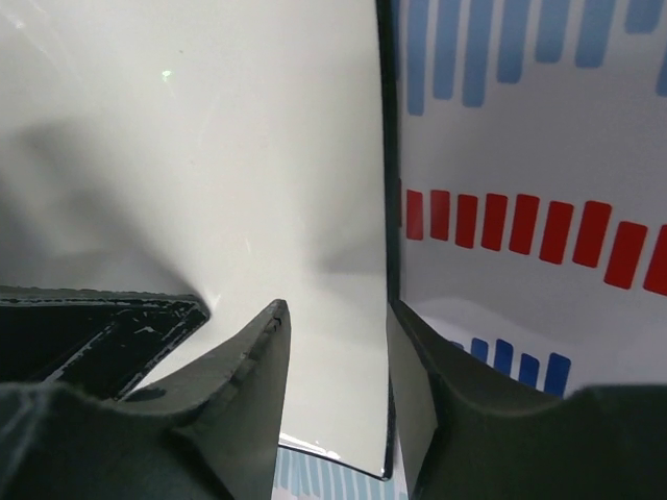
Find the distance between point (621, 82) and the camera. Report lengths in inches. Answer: Depth: 3.7in.
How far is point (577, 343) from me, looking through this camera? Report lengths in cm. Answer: Maybe 12.4cm.
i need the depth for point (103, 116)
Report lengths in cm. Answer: 17.4cm from the camera.
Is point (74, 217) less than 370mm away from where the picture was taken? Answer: Yes
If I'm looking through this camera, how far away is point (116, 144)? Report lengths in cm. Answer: Estimated at 17.9cm.
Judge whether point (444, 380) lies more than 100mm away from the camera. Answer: No
